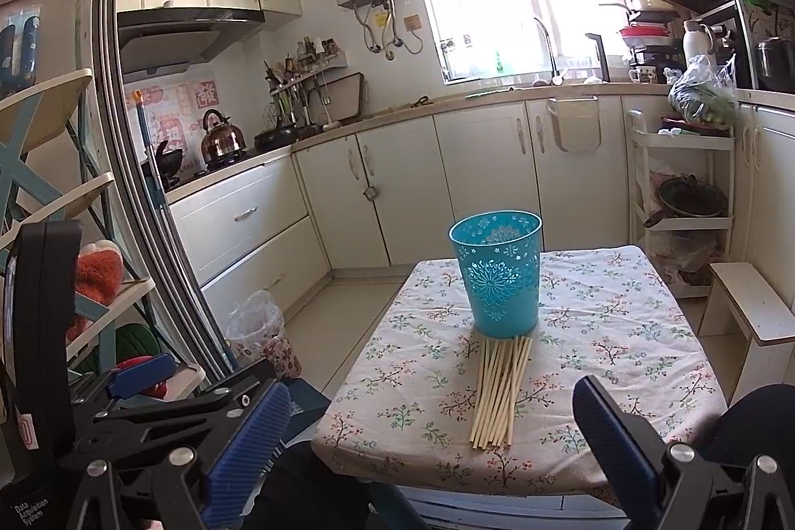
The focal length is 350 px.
1. Drag the shelf rack at (x=644, y=141) horizontally toward the nearest side edge of the frame. Which of its sides is at the front, left or right?
A: right
B: left
A
2. If this photo were mirrored left to right, would the part of the shelf rack at (x=644, y=141) end up on the left half?
A: no
B: yes
B
